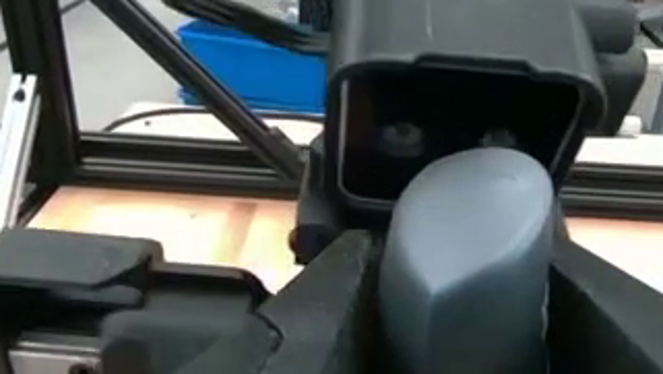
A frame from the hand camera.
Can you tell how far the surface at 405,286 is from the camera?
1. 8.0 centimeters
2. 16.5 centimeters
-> 1.
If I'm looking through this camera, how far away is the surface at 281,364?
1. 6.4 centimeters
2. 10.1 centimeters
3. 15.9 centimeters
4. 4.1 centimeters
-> 1.
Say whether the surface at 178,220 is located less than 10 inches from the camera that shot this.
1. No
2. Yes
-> 1.
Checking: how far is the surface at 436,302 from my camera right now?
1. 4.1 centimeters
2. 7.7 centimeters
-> 2.
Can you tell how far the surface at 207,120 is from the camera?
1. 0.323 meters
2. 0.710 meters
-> 2.
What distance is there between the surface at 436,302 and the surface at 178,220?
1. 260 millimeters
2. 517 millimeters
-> 2.
